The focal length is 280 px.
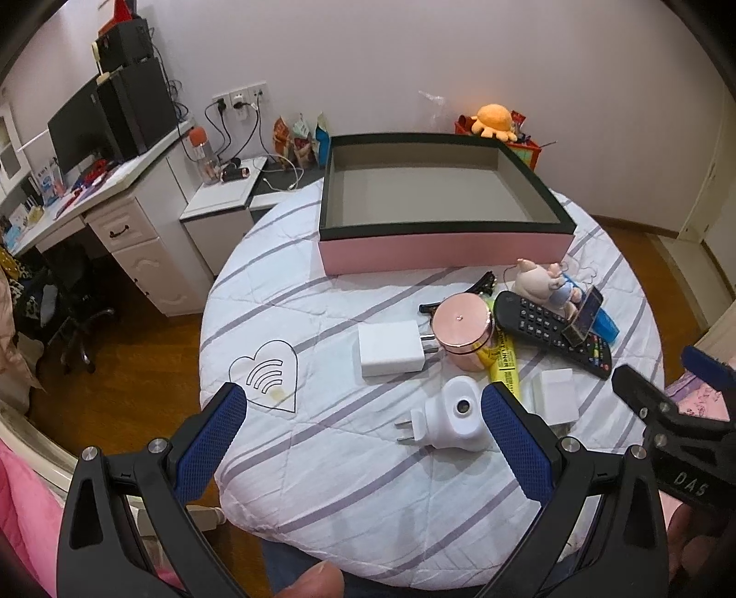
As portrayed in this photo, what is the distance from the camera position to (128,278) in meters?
1.379

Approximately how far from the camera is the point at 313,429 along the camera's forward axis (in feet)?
0.651

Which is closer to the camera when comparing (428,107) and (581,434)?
(581,434)

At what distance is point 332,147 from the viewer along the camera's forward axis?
1.264 feet

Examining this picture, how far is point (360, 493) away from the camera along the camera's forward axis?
16.8cm

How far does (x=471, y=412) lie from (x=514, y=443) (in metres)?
0.082

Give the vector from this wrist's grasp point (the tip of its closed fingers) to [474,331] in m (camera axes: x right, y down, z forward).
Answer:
(0.078, -0.015, 0.053)

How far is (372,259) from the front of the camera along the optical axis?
27.5 centimetres

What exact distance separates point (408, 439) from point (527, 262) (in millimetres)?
188

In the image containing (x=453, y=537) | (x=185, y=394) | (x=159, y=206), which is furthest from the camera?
(x=185, y=394)

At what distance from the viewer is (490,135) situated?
0.860m

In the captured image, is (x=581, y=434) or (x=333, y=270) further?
(x=333, y=270)

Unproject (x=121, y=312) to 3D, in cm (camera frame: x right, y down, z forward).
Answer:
(-141.3, 5.4, 122.3)

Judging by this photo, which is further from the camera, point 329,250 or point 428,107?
point 428,107

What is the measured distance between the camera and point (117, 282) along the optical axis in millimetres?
1364

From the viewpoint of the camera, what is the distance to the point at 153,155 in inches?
27.26

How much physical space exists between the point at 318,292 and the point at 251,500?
0.654 ft

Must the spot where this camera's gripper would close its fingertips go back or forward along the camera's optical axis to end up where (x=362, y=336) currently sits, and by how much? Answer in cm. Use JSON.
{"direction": "forward", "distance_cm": 9.2}

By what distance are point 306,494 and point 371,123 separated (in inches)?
48.60

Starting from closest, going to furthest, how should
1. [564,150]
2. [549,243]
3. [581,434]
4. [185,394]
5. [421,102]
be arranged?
[581,434] < [549,243] < [421,102] < [185,394] < [564,150]

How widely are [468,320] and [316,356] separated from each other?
12.7 centimetres

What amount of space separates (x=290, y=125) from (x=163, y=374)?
1.202m

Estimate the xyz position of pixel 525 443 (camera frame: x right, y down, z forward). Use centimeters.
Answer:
(5.2, 4.4, 7.0)

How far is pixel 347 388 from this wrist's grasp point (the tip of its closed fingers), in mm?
93

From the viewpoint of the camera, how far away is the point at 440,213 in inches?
13.23

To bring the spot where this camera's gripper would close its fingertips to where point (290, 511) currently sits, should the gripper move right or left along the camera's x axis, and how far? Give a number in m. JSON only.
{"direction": "left", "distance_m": 0.051}

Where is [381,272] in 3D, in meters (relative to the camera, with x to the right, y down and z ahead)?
(0.020, -0.032, 0.288)
